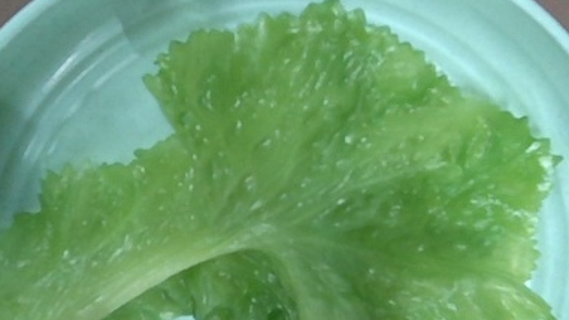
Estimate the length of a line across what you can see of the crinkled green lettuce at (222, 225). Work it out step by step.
True size ≈ 13.2 cm
Edge pixels: (40, 196), (530, 274)
Size in the image = sqrt((530 - 40)^2 + (274 - 196)^2) = 496 px
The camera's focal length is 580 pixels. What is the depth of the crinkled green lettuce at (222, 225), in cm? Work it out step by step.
Depth = focal length * true size / size in the image = 580 * 13.2 / 496 = 15.4 cm
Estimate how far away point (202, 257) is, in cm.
14.5
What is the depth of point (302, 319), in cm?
15.0
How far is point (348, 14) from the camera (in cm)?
14.8
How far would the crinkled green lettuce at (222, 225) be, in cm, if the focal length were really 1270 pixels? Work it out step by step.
Depth = focal length * true size / size in the image = 1270 * 13.2 / 496 = 33.8 cm
